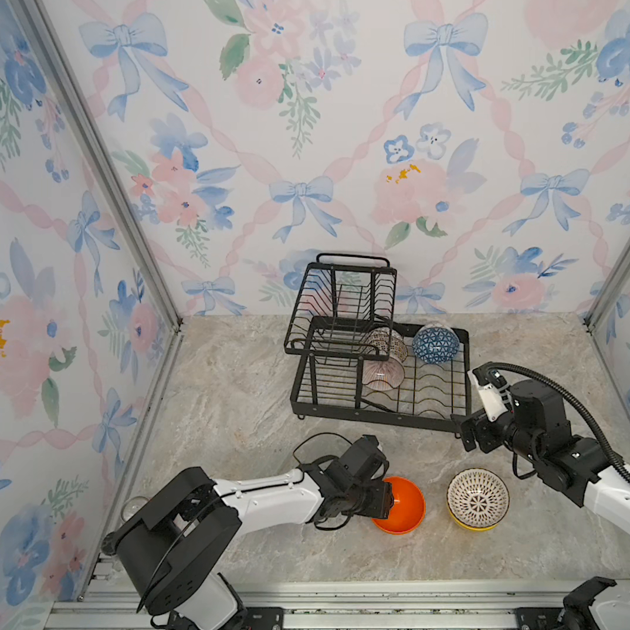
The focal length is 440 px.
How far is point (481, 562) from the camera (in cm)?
83.2
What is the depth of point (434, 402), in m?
1.053
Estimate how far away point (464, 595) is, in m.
0.820
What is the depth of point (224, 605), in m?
0.620
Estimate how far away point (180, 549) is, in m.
0.447
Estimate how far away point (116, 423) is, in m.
0.973
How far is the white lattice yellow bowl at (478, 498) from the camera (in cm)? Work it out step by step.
Edges: (444, 498), (511, 498)
Actual size ≈ 12.4 cm
Size in pixels = 511 − 444 = 67 px
Depth = focal length × actual size / size in pixels = 440 × 12.4 / 67 = 81.4 cm
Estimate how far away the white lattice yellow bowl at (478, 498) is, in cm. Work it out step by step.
Edges: (478, 467), (478, 530)
Actual size ≈ 11.8 cm
Size in pixels = 530 − 467 = 63 px
Depth = focal length × actual size / size in pixels = 440 × 11.8 / 63 = 82.4 cm
